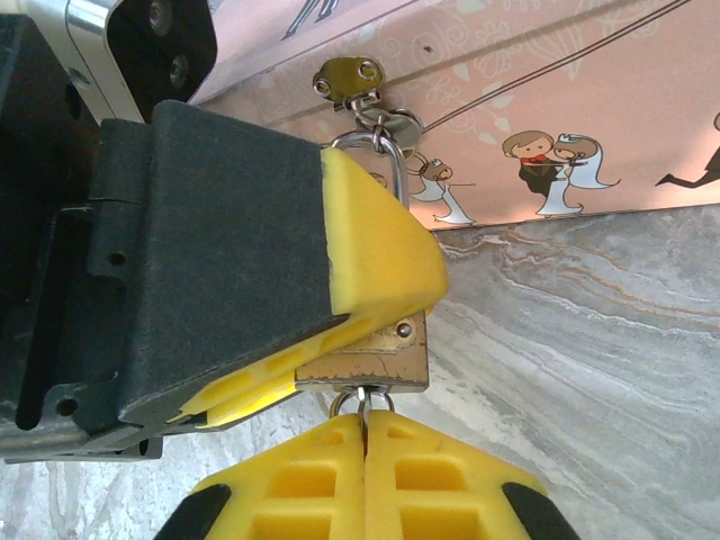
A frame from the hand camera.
- The padlock near (366, 357) or the spot at pixel (138, 320): which one is nearer the camera?
- the spot at pixel (138, 320)
- The spot at pixel (350, 501) or the pink tin near (541, 78): which one is nearer the camera?
- the spot at pixel (350, 501)
- The spot at pixel (487, 284) or the spot at pixel (263, 158): which one is nearer the camera?
- the spot at pixel (263, 158)
- The spot at pixel (501, 241) or the spot at pixel (549, 370): which one is nearer the camera?
- the spot at pixel (549, 370)
- How far into the scene is the spot at pixel (471, 477), counting from the camera in m?
- roughly 0.065 metres
- How much distance lies between the spot at pixel (263, 158) and the padlock near (366, 357), point to point in m?
- roughly 0.045 metres
